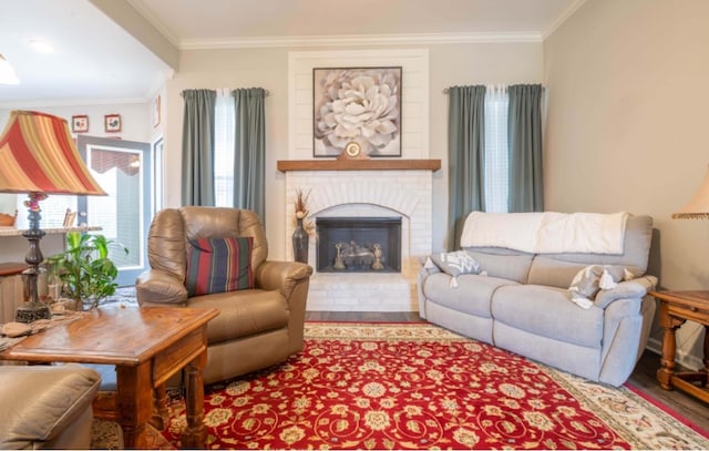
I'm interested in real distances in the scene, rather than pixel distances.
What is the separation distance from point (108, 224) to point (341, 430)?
4.41m

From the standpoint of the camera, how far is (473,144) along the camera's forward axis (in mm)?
3510

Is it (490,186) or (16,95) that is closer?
(490,186)

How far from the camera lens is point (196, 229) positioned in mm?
2277

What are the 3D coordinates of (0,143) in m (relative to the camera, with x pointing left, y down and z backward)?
(1.13, -0.26, -1.00)

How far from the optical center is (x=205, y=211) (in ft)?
7.80

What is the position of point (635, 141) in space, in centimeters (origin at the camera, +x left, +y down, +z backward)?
(-221, -66, -248)

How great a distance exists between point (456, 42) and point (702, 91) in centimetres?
227

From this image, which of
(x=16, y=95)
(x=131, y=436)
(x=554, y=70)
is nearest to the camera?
(x=131, y=436)

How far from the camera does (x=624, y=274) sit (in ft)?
6.73

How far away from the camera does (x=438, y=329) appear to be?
2742mm

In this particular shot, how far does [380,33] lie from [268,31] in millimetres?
1249

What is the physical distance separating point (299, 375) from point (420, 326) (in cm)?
127

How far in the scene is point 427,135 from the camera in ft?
12.0

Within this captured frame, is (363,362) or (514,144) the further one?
(514,144)

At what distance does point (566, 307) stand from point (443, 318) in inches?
38.1

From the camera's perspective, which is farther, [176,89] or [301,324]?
[176,89]

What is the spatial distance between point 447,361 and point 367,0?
3.20m

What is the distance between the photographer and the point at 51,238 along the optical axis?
8.00ft

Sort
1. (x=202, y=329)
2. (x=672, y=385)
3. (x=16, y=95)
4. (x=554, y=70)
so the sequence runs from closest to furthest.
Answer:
(x=202, y=329) < (x=672, y=385) < (x=554, y=70) < (x=16, y=95)

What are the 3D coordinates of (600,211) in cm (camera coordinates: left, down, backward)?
(-222, -13, -283)

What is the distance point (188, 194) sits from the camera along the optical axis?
3.59 meters

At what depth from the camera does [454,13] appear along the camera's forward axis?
3215 millimetres
